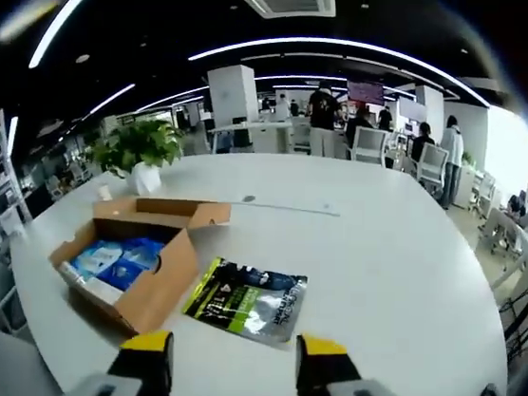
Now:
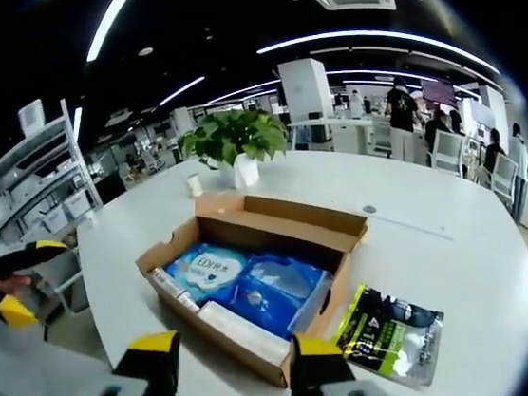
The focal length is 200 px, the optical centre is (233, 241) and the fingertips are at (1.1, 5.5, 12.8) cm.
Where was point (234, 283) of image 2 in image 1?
[113, 264]
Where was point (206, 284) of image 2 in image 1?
[97, 270]
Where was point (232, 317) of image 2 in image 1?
[102, 284]
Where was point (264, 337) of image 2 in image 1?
[118, 294]
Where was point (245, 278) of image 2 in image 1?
[120, 260]
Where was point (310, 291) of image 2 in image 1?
[153, 260]
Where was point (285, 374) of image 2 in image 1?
[125, 317]
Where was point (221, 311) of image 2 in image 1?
[99, 283]
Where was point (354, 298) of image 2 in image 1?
[209, 270]
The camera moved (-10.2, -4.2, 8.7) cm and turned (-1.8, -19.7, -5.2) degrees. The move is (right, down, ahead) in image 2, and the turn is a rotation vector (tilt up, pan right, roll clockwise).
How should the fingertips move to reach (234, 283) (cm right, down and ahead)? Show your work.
In image 1: (113, 264)
Lens distortion: too large to triangulate
Depth ~ 28.1 cm
Right of the camera = (x - centre x) * depth / focal length = (234 - 233) * 28.1 / 200 = 0.1 cm
Down from the camera = (y - centre y) * depth / focal length = (283 - 241) * 28.1 / 200 = 5.9 cm
From the fingertips = (right, down, depth) - fingertips = (0.1, 5.9, 28.1) - (1.1, 5.5, 12.8) = (-1.0, 0.4, 15.3) cm
Between the fingers? no
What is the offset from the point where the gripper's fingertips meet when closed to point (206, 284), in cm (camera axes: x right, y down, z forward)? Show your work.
In image 1: (97, 270)
Lens distortion: too large to triangulate
Depth ~ 30.8 cm
Right of the camera ~ -4.3 cm
Down from the camera ~ 6.7 cm
From the fingertips = (right, down, depth) - fingertips = (-4.3, 6.7, 30.8) - (1.1, 5.5, 12.8) = (-5.4, 1.2, 18.0) cm
Between the fingers? no
